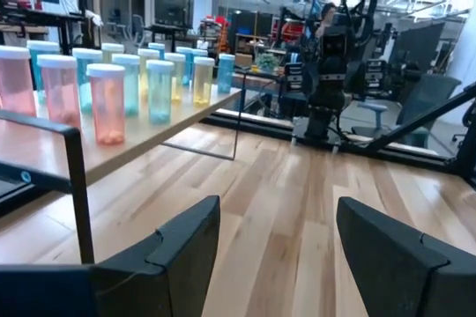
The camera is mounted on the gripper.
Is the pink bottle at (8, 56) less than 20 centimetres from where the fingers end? no
